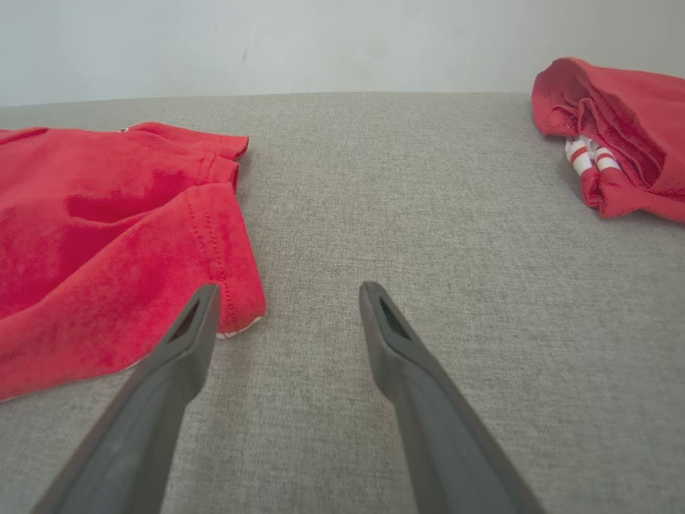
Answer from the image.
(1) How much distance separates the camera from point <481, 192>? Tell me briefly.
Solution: The z-distance from the camera to point <481, 192> is 20.9 cm.
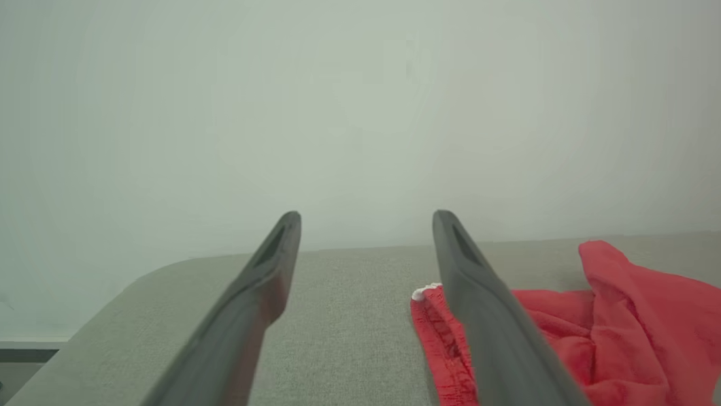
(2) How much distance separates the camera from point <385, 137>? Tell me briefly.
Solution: The z-distance from the camera to point <385, 137> is 58.6 cm.
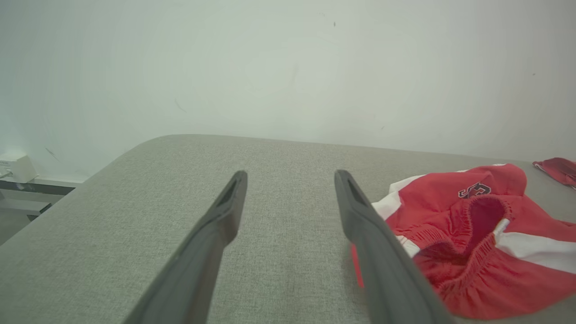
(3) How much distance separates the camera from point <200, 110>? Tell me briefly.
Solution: The z-distance from the camera to point <200, 110> is 61.9 cm.
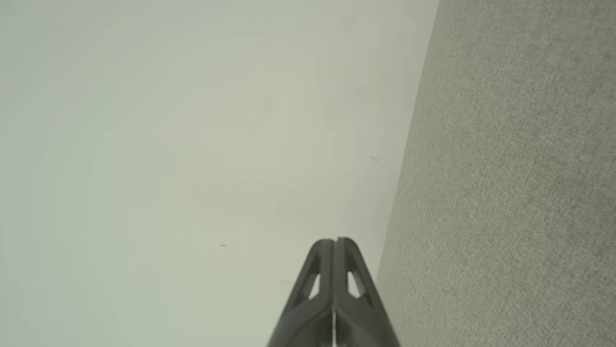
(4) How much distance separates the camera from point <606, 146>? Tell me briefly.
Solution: The z-distance from the camera to point <606, 146> is 14.9 cm.
